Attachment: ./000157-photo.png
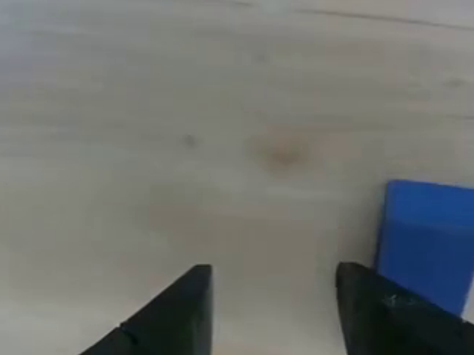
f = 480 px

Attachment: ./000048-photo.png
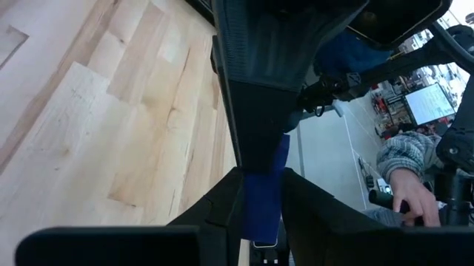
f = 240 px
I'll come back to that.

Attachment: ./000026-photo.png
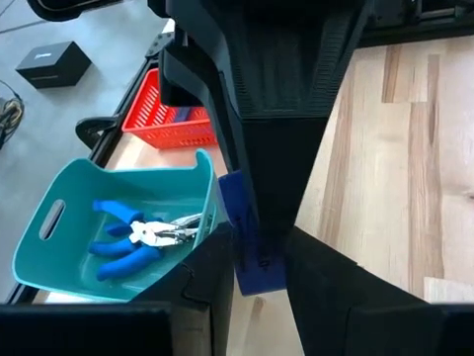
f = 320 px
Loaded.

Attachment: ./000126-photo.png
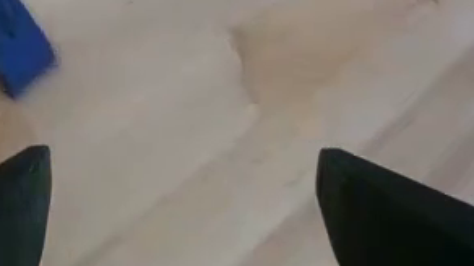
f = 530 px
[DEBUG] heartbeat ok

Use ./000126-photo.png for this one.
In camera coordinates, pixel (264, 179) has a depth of 23.9 cm.
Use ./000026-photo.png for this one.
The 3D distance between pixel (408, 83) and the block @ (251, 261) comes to 33.1 cm.
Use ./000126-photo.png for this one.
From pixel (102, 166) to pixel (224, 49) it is 7.2 cm.
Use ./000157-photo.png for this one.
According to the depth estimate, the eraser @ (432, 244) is 9.4 cm from the camera.
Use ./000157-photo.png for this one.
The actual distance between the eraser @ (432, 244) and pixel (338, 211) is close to 2.0 cm.
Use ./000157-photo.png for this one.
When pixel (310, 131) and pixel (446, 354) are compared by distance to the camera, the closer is pixel (446, 354).
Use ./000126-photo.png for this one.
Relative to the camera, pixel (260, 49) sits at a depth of 23.2 cm.
